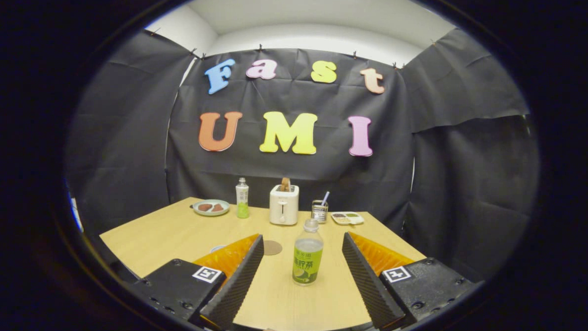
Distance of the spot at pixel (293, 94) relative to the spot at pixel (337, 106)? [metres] 0.308 metres
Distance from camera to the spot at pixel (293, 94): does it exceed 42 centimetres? Yes
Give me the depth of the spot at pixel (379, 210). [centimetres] 91.2 centimetres
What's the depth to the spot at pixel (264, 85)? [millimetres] 965 millimetres
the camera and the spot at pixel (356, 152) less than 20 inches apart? No
